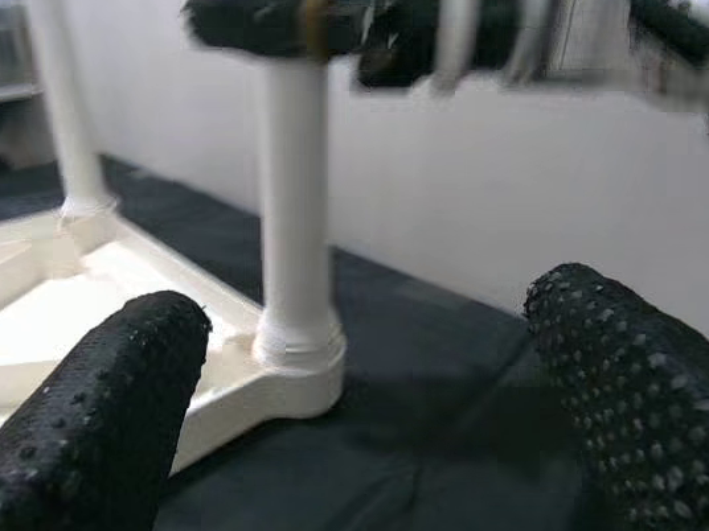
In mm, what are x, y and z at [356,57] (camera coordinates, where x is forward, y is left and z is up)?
(267, -1, 103)

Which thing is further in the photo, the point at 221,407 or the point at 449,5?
the point at 221,407

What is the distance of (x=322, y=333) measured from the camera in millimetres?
358

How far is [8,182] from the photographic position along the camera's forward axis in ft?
2.534

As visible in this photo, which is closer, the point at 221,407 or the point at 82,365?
the point at 82,365

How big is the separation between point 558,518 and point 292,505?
0.151m

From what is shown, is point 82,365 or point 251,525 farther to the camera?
point 251,525

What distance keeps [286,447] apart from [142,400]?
0.953 ft

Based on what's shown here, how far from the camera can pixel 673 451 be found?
6.8 centimetres

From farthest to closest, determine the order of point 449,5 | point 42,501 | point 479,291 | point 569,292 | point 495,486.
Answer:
point 479,291, point 495,486, point 449,5, point 569,292, point 42,501

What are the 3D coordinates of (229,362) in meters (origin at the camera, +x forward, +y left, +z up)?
(0.386, 0.090, -0.070)

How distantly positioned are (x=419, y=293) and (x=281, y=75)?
0.307 metres

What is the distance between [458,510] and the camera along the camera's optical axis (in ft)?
1.024

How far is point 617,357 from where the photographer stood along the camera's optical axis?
3.08 inches

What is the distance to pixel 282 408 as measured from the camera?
364 mm

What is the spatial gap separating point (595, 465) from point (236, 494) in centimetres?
27.2

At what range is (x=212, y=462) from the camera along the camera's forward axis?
1.078 feet

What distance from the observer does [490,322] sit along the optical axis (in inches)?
19.52

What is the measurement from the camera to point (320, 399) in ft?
1.199

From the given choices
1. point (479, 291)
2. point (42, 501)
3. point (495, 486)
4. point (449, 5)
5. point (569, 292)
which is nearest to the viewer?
point (42, 501)

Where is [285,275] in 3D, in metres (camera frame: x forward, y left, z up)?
(0.338, 0.044, -0.006)

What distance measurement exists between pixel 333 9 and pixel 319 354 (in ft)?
0.686

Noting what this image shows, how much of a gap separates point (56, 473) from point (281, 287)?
287 mm
